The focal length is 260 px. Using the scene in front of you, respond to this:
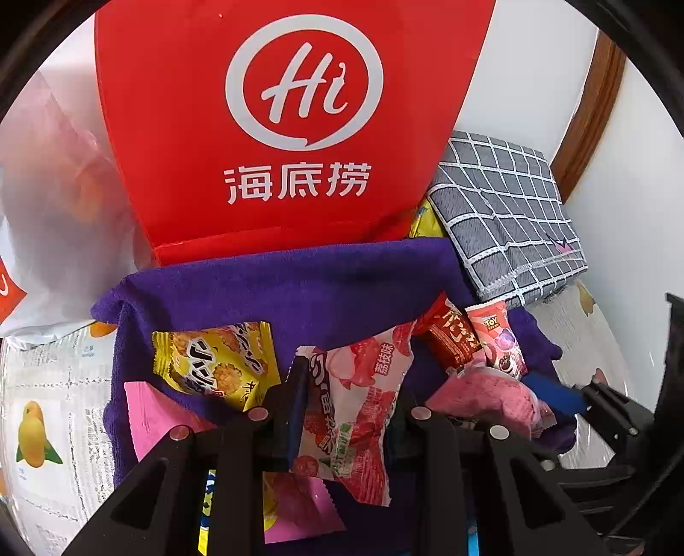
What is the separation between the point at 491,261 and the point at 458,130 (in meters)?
0.21

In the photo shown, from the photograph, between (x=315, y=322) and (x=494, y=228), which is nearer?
(x=315, y=322)

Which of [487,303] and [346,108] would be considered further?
[487,303]

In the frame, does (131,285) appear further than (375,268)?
No

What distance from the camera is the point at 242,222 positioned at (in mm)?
170

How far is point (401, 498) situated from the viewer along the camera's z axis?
0.428 feet

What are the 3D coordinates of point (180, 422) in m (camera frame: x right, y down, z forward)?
(-0.068, 0.054, 0.089)

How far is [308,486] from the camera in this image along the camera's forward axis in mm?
119

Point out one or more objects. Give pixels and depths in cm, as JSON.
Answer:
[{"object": "yellow cracker packet", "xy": [214, 363], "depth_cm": 11.9}, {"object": "red paper bag", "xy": [290, 128], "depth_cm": 12.3}, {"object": "pink-and-white lychee snack packet", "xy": [358, 411], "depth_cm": 8.6}, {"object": "purple towel", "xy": [299, 290], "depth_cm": 20.3}]

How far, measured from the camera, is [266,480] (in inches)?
3.70

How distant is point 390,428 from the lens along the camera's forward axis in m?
0.08

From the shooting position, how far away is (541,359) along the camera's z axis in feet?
0.58

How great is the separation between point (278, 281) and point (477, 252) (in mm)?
170

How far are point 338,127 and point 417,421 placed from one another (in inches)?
5.92

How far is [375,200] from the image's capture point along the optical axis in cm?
18.8

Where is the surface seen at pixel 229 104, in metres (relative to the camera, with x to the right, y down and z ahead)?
(-0.055, -0.098, 0.099)

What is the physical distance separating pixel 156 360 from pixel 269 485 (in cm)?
9.3

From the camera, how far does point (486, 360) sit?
0.584 feet
